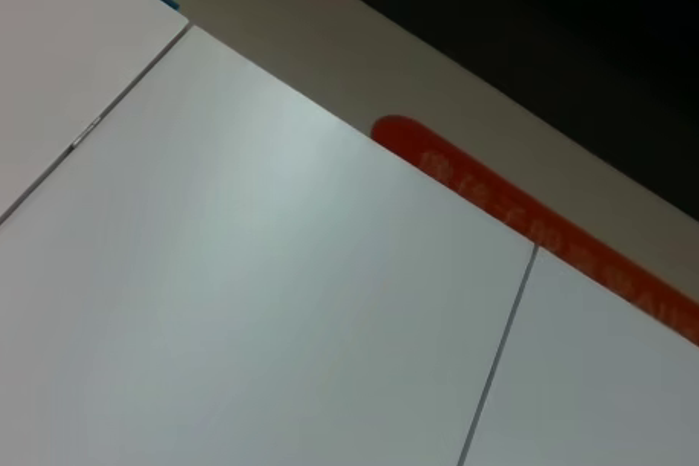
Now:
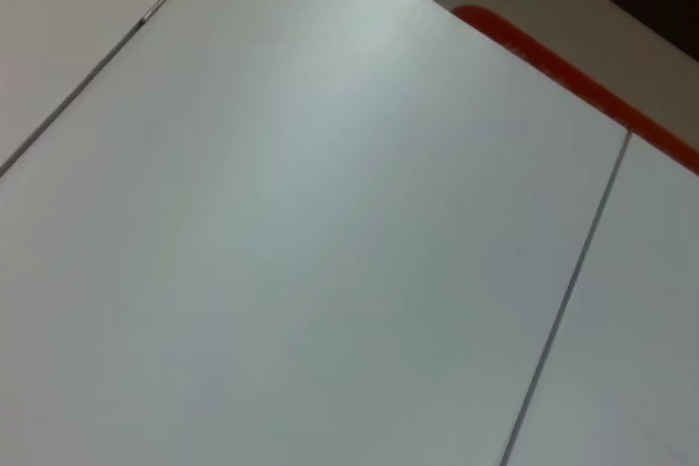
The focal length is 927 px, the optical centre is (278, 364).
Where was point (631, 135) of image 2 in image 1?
[538, 249]
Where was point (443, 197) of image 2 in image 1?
[364, 308]
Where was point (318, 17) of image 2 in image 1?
[244, 142]
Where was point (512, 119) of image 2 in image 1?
[426, 235]
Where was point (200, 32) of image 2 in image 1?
[133, 156]
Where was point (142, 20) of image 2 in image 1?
[72, 146]
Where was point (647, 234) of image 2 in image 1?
[555, 340]
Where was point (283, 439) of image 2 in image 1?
out of view
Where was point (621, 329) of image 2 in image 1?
[534, 431]
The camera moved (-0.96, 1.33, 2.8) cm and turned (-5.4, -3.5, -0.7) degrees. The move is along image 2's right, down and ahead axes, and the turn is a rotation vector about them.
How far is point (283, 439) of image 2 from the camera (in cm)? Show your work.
Match in image 1: out of view, so can't triangulate
Depth ≈ 58.8 cm
